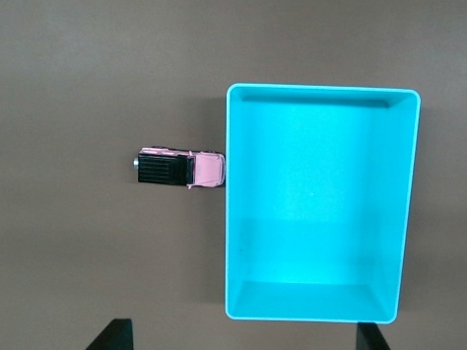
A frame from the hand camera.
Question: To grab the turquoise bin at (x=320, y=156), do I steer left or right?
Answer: right

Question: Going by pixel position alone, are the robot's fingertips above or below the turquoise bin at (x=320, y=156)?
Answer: below

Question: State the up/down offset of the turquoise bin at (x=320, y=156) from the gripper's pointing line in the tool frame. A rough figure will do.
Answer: up by 6 centimeters

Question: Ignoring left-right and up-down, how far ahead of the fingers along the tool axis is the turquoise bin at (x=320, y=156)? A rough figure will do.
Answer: 43 centimeters

